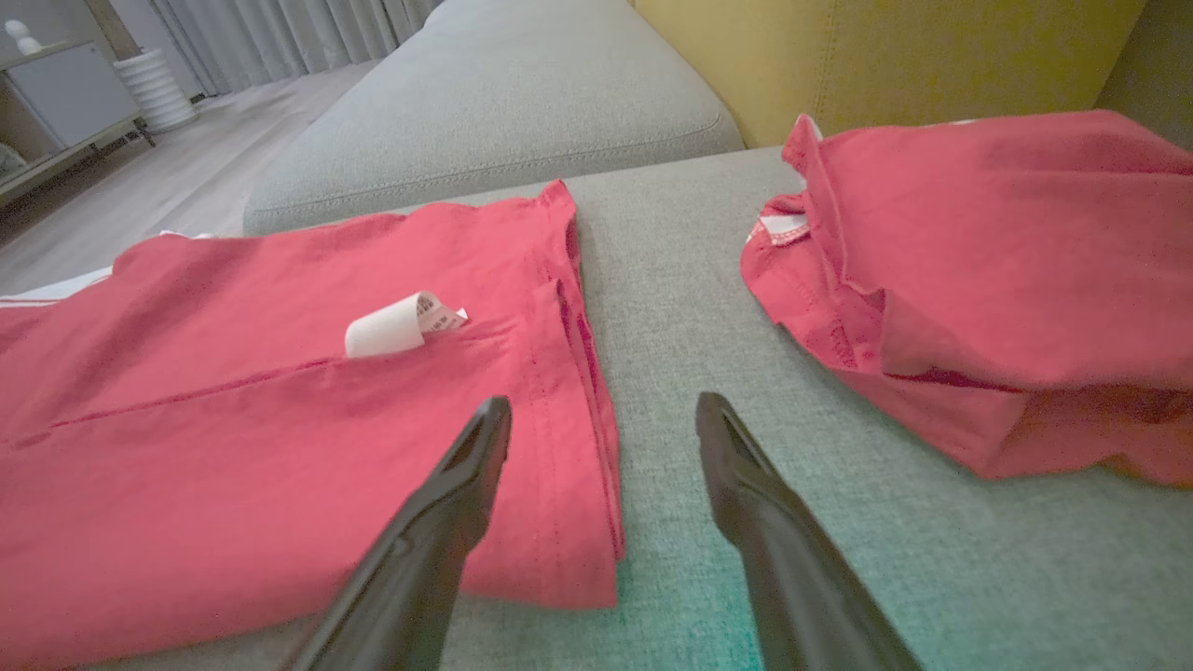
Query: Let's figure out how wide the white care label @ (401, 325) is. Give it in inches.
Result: about 0.6 inches
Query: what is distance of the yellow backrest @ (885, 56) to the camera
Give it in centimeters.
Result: about 36.5 centimeters
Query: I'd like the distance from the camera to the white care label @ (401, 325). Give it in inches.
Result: about 6.0 inches
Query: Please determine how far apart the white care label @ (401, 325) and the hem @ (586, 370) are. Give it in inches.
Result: about 2.5 inches
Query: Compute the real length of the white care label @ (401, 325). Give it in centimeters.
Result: about 3.6 centimeters
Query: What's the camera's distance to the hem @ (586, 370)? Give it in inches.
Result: about 5.9 inches
